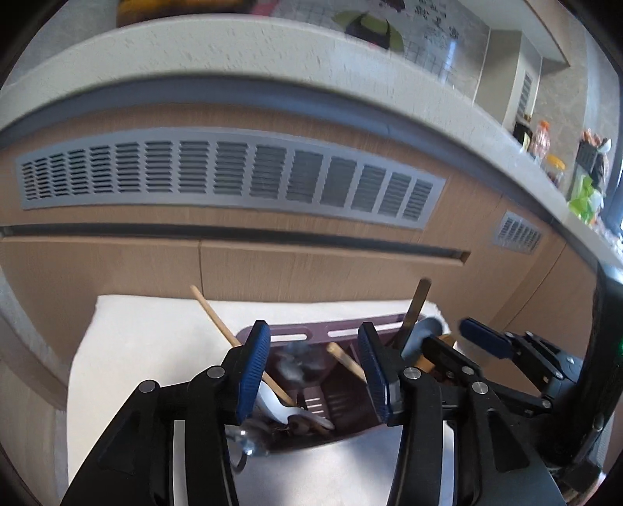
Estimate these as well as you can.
Give me the depth of the spot at pixel <180, 210>.
8.6 inches or so.
The spot at pixel <289, 389> — depth?
9.0 inches from the camera.
How far back from the lens is the spot at pixel <403, 417>?
Somewhere near 2.4 inches.
Let me check the distance from the spot at pixel <179, 78> to the spot at pixel <254, 143>.
It's about 3.9 inches.
Guess how far the spot at pixel <254, 143> is from the lens.
Approximately 7.8 inches.
Can you tell if the spot at pixel <179, 78> is closer to the camera than the spot at pixel <156, 351>?
Yes.
